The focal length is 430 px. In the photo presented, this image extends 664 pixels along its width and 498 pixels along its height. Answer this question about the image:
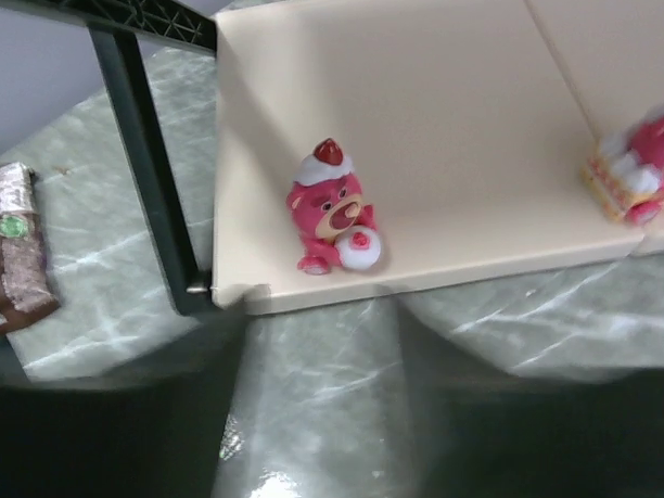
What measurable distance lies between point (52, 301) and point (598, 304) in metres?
0.322

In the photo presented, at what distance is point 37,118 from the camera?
1.135 ft

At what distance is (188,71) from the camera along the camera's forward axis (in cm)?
34.9

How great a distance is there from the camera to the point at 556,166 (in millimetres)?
239

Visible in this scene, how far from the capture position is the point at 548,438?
0.037 metres

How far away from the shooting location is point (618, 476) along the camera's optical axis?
0.095 ft

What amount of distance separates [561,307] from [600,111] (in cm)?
12.2

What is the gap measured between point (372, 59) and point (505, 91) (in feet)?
0.300

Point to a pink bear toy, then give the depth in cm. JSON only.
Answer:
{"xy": [333, 218], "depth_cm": 19.2}

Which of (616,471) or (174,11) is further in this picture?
(174,11)

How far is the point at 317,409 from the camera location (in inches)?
8.89

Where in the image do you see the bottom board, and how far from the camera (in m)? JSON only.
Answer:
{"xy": [436, 115], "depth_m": 0.265}

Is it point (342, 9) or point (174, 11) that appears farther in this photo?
point (342, 9)

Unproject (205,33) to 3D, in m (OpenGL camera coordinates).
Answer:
(-0.092, 0.157, -0.306)

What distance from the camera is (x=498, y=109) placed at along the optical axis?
261 millimetres

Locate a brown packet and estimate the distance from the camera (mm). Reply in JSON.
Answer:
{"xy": [13, 251], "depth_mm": 270}

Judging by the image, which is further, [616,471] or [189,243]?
[189,243]

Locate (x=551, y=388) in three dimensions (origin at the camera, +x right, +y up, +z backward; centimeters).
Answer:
(1.9, -1.2, -3.6)

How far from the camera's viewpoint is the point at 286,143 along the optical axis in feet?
0.884

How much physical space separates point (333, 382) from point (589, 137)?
0.204 m
